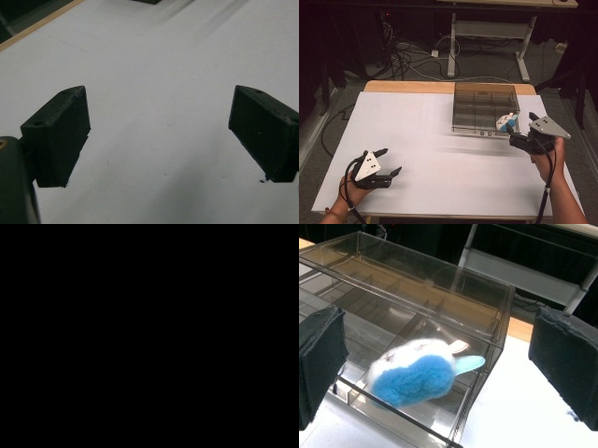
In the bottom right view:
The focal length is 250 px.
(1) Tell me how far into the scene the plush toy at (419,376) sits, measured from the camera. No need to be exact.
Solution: About 15 cm from the camera.
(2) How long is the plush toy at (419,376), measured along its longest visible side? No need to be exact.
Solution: It measures roughly 9 cm.
